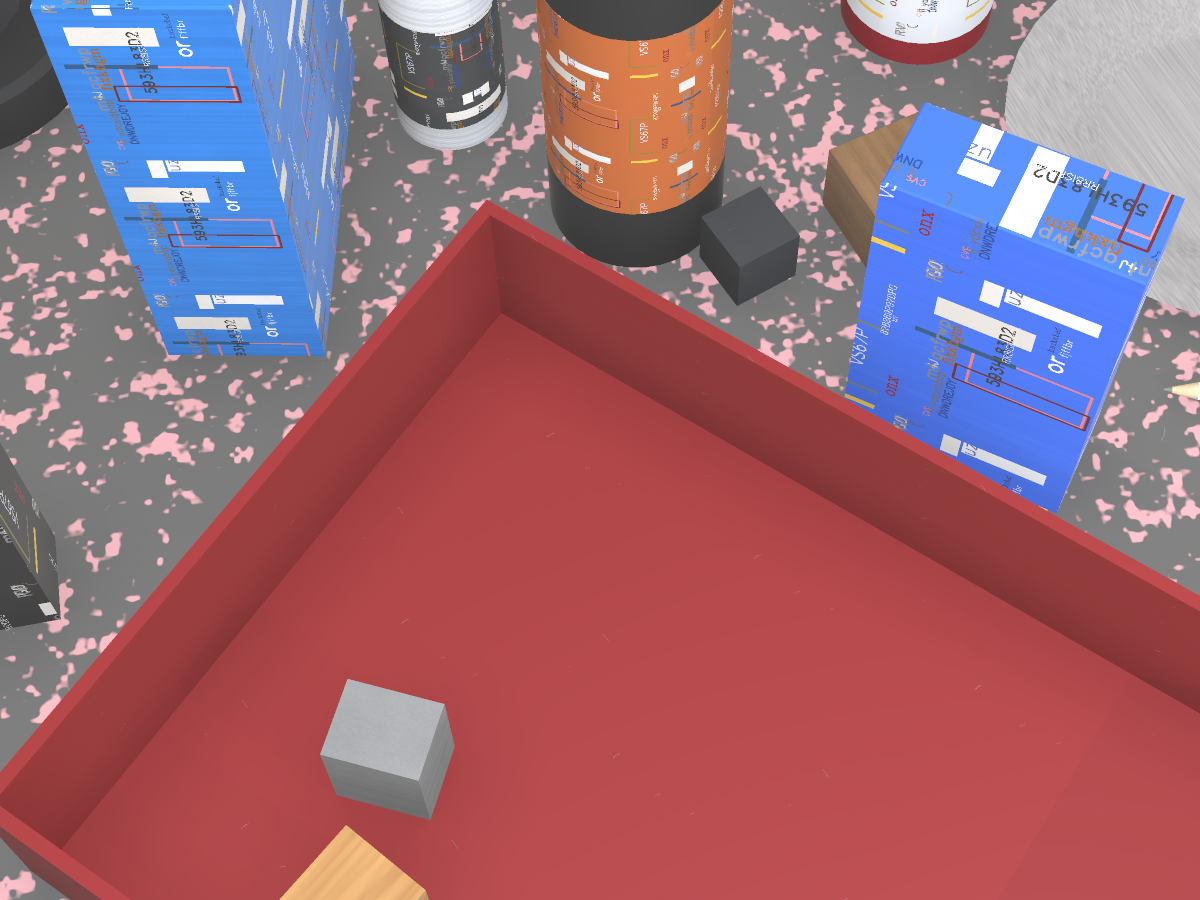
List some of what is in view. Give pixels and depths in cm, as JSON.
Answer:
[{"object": "block", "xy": [749, 245], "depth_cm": 84.6}]

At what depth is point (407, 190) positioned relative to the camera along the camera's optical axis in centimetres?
90.0

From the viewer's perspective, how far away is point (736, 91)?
922 mm

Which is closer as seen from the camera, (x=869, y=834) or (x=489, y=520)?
(x=869, y=834)

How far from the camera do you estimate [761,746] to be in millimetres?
770

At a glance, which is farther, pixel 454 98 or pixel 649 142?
pixel 454 98

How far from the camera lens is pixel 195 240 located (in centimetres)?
78.5

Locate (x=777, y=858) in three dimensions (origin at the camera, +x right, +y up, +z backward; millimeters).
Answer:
(65, -151, -749)

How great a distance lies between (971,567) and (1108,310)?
14.0cm

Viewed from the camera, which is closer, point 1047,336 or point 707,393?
point 1047,336

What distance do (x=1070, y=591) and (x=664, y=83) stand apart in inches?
9.62

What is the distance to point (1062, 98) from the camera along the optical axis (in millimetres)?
903

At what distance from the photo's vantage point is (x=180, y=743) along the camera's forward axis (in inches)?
30.54

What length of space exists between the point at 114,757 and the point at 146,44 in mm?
263

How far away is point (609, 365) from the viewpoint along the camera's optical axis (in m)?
0.843

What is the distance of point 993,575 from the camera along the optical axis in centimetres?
78.5

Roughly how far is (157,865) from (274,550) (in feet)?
0.412

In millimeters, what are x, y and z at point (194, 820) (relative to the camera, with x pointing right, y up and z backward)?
(-152, -139, -761)
